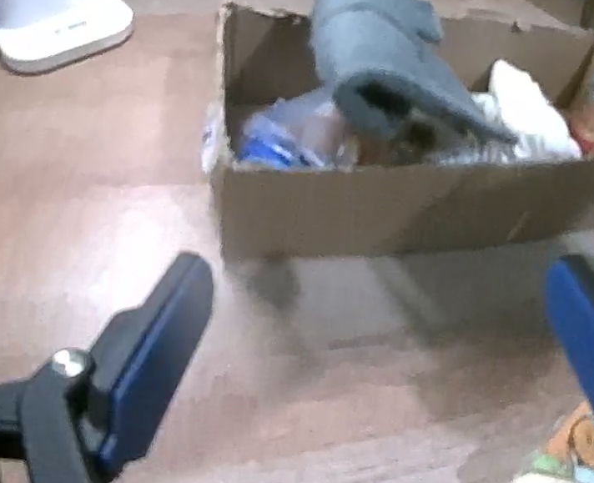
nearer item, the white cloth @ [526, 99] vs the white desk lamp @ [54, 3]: the white cloth
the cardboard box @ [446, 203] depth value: 21 centimeters
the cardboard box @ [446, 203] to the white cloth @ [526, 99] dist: 10 centimeters
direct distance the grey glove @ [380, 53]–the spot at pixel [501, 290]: 14 centimeters
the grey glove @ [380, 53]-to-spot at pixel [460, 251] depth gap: 8 centimeters
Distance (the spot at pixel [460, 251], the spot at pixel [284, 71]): 14 centimeters
